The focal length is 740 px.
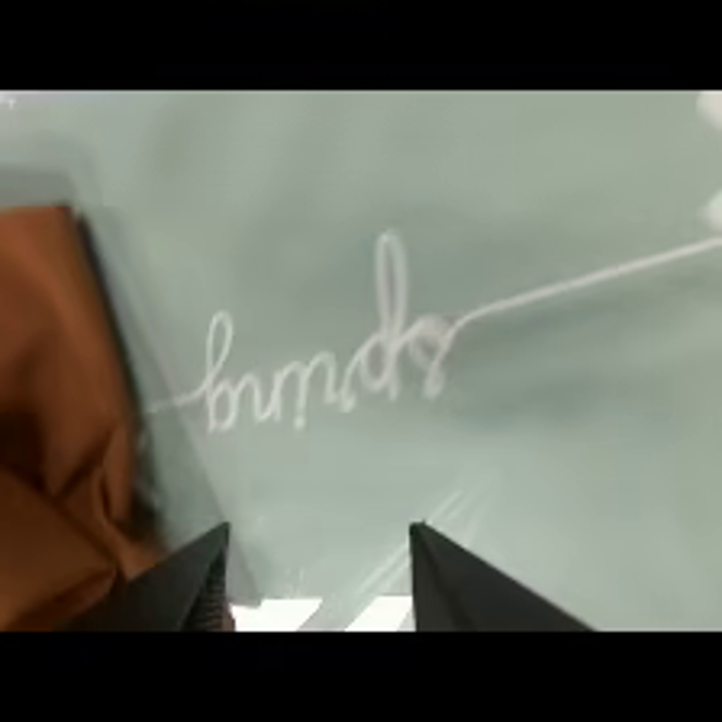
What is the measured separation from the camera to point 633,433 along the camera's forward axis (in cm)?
17.1

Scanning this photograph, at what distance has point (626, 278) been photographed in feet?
0.524

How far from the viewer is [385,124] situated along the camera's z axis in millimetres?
180

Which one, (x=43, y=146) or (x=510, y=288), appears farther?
(x=43, y=146)

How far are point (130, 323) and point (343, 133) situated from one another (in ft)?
0.357

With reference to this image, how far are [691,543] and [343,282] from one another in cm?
10.7

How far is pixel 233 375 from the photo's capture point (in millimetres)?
239

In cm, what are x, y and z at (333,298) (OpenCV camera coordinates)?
(0.6, -2.9, 20.6)

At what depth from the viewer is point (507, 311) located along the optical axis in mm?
178

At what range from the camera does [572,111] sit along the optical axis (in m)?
0.155

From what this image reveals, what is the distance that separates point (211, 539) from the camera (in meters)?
0.181

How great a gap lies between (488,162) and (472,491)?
0.282 ft

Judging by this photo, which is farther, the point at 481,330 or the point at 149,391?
the point at 149,391

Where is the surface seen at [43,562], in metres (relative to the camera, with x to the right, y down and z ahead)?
(-0.111, 0.066, 0.305)

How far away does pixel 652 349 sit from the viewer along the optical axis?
0.531 ft

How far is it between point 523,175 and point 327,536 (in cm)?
12.8

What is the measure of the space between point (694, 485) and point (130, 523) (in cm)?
20.7

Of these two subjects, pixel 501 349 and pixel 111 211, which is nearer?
pixel 501 349

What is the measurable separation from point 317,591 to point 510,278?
13.0 cm

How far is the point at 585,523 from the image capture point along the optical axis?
7.30 inches

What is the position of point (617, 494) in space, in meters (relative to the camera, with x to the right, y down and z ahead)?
(0.073, 0.022, 0.178)
